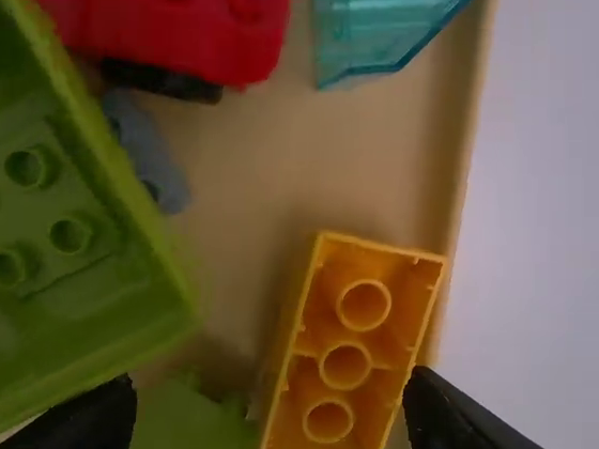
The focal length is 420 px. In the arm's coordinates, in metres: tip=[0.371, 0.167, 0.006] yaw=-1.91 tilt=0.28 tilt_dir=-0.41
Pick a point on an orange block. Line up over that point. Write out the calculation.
Orange block: pixel (355, 319)
Spot straight below the gripper: (266, 355)
Gap right in the image ≈ 0.022 m
Gap up in the image ≈ 0.013 m
Image right, in the arm's axes = (cos(yaw), sin(yaw)) = (cos(-1.91), sin(-1.91)) = (-0.333, -0.943)
Image up, in the arm's axes = (-sin(yaw), cos(yaw)) = (0.943, -0.333)
Move = gap right * image right + gap up * image up = 0.022 * (-0.333, -0.943) + 0.013 * (0.943, -0.333) = (0.005, -0.025) m
New position = tip + move = (0.371, 0.167) + (0.005, -0.025) = (0.376, 0.142) m
Length of the move = sqrt(0.005^2 + (-0.025)^2) = 0.025 m
Lined up before moving (within 0.02 m)? 0.025 >= 0.02, so no
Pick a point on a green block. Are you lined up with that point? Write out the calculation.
Green block: pixel (194, 443)
Spot straight below the gripper: (266, 355)
Gap right in the image ≈ -0.019 m
Gap up in the image ≈ -0.019 m
Image right, in the arm's axes = (cos(yaw), sin(yaw)) = (cos(-1.91), sin(-1.91)) = (-0.333, -0.943)
Image up, in the arm's axes = (-sin(yaw), cos(yaw)) = (0.943, -0.333)
Move = gap right * image right + gap up * image up = -0.019 * (-0.333, -0.943) + (-0.019) * (0.943, -0.333) = (-0.012, 0.024) m
New position = tip + move = (0.371, 0.167) + (-0.012, 0.024) = (0.359, 0.191) m
Length of the move = sqrt((-0.012)^2 + 0.024^2) = 0.027 m
Lined up (within 0.02 m)? 0.027 >= 0.02, so no
